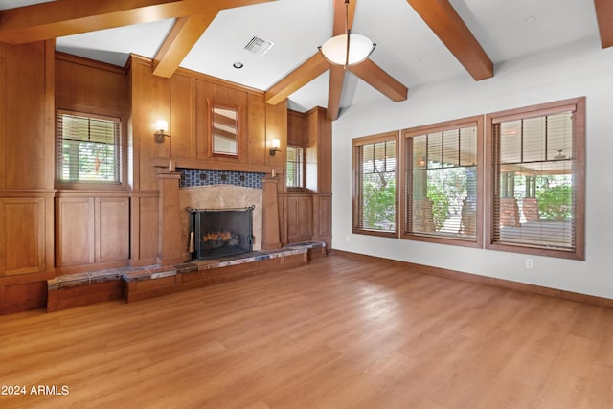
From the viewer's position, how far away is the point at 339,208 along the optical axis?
6.46 m

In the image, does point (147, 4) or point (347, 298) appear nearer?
point (147, 4)

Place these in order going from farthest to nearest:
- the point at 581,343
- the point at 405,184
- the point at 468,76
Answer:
the point at 405,184 → the point at 468,76 → the point at 581,343

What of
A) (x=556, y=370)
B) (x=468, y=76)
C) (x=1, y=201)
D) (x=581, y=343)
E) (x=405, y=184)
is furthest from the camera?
(x=405, y=184)

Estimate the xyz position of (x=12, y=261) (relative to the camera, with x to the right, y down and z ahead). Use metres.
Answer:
(-3.33, 0.65, 3.27)

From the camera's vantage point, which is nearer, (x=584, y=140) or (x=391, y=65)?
(x=584, y=140)

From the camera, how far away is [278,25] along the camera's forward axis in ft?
12.0

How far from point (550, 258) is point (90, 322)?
554cm

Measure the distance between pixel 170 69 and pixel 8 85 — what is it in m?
1.74

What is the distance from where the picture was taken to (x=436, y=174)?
4965mm

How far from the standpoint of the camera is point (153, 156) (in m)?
4.25

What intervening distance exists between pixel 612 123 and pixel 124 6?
17.9ft

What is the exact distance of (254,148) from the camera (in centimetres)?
532

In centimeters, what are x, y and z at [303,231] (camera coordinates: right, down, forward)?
(-7, 58, 628)

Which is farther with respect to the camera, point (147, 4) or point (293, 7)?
point (293, 7)

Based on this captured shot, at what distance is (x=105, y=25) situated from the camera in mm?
3002

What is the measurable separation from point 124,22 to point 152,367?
130 inches

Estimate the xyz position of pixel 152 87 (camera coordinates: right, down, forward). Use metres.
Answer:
(-2.24, -1.70, 4.21)

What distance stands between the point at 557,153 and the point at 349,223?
11.8ft

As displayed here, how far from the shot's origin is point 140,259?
4148 mm

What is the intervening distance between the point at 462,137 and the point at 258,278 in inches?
157

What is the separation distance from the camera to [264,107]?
5461 mm

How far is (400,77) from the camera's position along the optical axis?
16.2 ft
